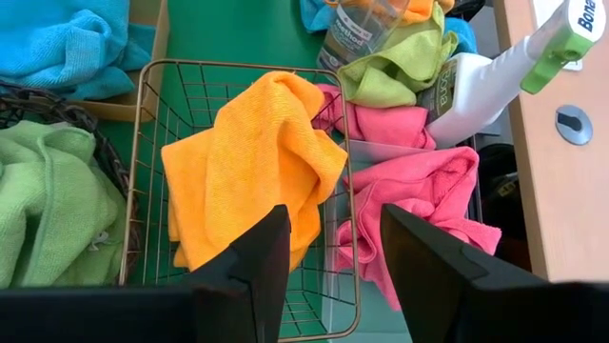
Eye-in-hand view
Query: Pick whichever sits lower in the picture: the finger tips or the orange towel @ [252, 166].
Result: The finger tips are lower in the picture.
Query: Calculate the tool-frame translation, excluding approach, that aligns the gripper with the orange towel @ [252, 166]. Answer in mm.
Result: Move the gripper 63 mm to the left and 51 mm down.
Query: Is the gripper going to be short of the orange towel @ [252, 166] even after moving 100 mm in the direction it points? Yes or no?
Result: yes
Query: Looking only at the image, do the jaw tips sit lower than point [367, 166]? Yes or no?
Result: Yes.
